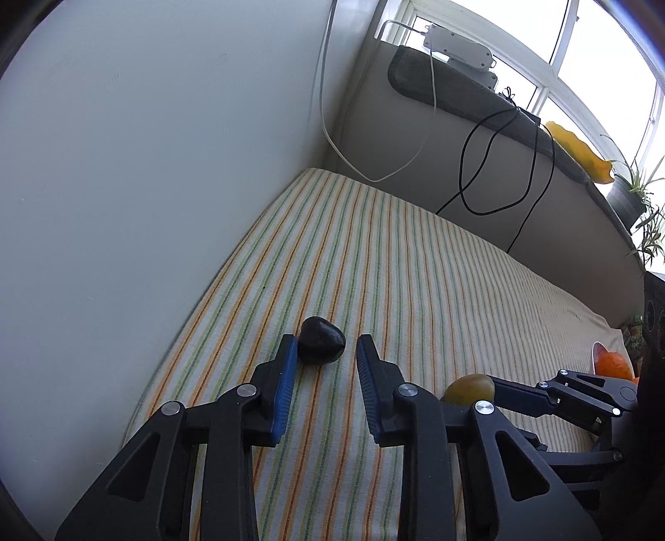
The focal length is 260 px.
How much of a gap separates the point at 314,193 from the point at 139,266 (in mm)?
186

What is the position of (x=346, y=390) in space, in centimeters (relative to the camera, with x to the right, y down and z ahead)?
(1.0, 5.9, 12.2)

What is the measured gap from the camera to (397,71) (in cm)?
27.3

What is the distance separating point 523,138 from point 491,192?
11.6 cm

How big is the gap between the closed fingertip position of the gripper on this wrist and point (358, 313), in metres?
0.035

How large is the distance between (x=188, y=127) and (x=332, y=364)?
0.422 feet

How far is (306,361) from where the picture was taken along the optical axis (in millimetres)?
124

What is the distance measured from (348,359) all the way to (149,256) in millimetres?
111

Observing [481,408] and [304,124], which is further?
[304,124]

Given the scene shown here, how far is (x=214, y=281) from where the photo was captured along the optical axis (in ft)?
0.473

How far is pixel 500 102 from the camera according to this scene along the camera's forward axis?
260 millimetres

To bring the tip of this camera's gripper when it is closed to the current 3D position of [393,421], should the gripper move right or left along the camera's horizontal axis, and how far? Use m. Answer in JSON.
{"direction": "right", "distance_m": 0.021}

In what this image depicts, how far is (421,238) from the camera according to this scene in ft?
0.775

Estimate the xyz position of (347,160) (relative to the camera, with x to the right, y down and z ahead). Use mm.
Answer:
(33, -194, 396)

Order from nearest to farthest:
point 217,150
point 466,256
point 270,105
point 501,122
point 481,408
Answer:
1. point 481,408
2. point 217,150
3. point 270,105
4. point 466,256
5. point 501,122

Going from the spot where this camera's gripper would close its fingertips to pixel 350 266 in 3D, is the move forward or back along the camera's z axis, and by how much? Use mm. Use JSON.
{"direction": "forward", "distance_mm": 52}

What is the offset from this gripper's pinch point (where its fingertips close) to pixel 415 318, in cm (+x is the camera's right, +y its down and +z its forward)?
(6.0, -0.5, 3.6)

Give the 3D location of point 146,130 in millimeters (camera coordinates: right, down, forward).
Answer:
(-52, -42, 51)

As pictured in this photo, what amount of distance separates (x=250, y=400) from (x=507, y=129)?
458 mm

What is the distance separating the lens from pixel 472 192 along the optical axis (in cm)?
35.6

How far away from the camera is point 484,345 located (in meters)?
0.168

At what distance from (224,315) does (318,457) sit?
3.48 inches

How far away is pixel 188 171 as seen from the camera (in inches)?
3.21

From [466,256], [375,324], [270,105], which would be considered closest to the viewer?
[270,105]

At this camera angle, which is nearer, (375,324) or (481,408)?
(481,408)

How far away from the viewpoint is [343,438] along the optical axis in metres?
0.104

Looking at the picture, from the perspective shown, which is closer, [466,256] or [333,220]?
[333,220]
